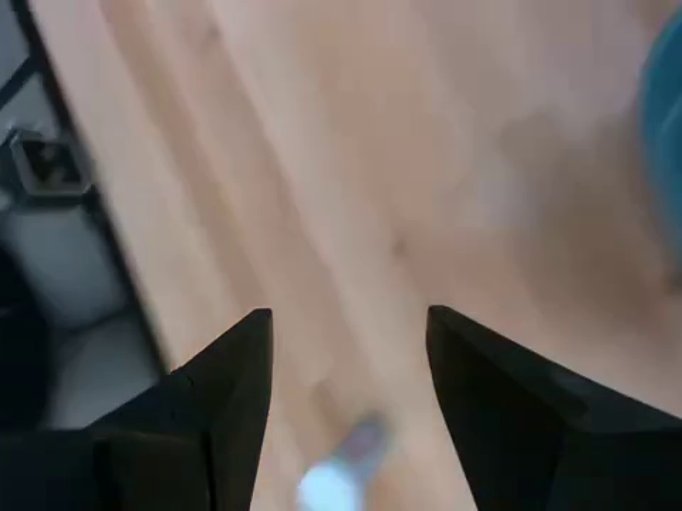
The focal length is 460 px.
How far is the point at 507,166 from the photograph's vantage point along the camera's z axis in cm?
22.2

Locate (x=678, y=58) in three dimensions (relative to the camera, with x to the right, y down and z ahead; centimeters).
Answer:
(10.3, -6.0, 14.6)

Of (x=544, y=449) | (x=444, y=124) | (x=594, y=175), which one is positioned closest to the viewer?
(x=544, y=449)

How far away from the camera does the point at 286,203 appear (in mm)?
271

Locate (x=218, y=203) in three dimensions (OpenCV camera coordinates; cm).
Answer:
(-7.8, -3.3, 29.1)

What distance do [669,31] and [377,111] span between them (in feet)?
0.451

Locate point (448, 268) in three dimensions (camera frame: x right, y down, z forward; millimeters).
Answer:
(53, 7, 235)

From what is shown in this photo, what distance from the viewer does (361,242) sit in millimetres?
254

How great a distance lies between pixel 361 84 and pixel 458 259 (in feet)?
0.345

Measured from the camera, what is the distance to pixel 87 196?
311 millimetres

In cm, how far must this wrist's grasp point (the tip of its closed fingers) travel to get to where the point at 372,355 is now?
15.0

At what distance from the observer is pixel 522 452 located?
0.070 m

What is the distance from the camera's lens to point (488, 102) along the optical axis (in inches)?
8.80

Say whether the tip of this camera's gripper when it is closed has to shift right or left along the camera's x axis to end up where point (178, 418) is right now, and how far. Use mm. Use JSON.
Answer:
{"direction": "left", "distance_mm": 26}

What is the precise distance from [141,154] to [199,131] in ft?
0.176

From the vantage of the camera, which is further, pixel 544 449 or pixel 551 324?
pixel 551 324

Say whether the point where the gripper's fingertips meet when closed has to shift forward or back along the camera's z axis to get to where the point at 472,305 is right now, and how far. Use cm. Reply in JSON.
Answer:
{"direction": "forward", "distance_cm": 12.2}

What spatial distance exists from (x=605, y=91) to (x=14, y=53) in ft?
1.394

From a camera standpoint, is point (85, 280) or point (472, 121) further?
point (85, 280)

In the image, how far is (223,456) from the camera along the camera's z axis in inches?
2.63

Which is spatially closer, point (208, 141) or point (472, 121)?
point (472, 121)

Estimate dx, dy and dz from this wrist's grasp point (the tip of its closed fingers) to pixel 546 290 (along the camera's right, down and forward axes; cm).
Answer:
(8.9, -0.2, 10.8)

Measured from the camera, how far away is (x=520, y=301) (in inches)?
8.77

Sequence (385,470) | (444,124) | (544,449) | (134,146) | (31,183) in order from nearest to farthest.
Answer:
(544,449) < (444,124) < (385,470) < (31,183) < (134,146)

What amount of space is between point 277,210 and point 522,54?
149 millimetres

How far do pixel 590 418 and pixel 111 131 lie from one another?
13.75 inches

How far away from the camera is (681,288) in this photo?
0.647 ft
